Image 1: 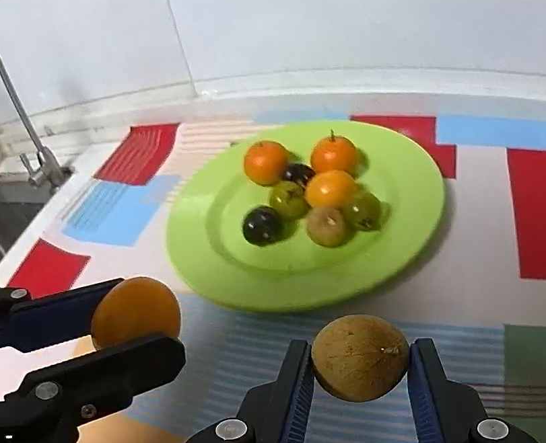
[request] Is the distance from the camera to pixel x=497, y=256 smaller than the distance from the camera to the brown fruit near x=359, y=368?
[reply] No.
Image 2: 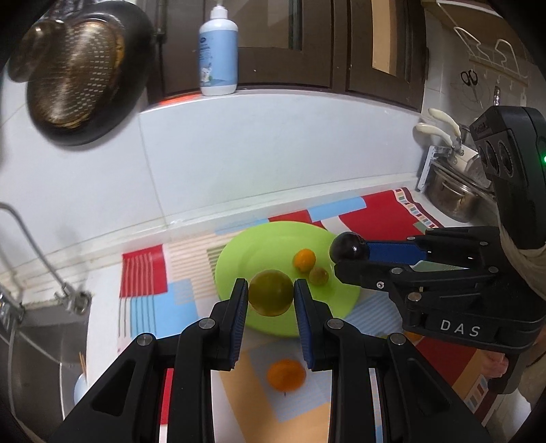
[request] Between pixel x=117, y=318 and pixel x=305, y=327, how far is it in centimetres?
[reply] Approximately 30.3 centimetres.
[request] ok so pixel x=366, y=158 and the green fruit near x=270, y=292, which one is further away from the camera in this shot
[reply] Pixel x=366, y=158.
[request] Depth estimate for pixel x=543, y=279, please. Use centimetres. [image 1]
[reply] Approximately 22.3 centimetres.
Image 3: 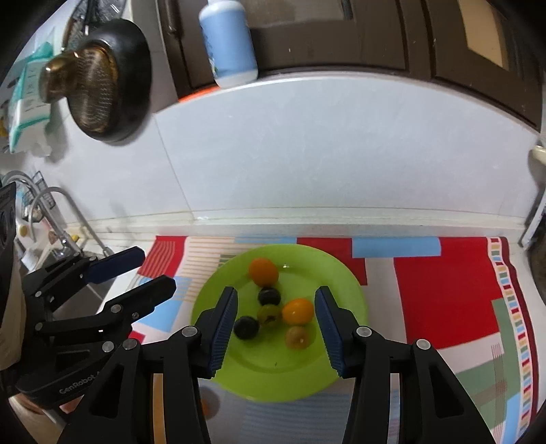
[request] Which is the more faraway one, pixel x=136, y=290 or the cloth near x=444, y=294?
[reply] The cloth near x=444, y=294.
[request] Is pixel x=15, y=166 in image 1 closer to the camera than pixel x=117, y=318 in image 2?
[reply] No.
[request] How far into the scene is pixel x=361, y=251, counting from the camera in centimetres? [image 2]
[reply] Approximately 13.5 centimetres.
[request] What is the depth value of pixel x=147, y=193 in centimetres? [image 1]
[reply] Approximately 41.6 centimetres.
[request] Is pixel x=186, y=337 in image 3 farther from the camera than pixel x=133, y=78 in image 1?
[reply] No.
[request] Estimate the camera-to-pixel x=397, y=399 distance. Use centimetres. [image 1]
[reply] Approximately 19.8 centimetres.
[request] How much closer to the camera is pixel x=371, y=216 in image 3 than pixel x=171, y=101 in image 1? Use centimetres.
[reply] 18.8 centimetres.
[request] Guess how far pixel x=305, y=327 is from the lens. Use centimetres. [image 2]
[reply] Approximately 8.5 centimetres.
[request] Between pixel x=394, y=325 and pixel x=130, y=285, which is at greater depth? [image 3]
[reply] Pixel x=130, y=285.
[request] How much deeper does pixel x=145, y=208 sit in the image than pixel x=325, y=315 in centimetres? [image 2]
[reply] Approximately 22.2 centimetres.
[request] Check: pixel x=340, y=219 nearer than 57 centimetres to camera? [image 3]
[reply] Yes.
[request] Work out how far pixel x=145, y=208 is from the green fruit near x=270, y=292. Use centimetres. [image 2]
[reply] Approximately 30.0 centimetres.
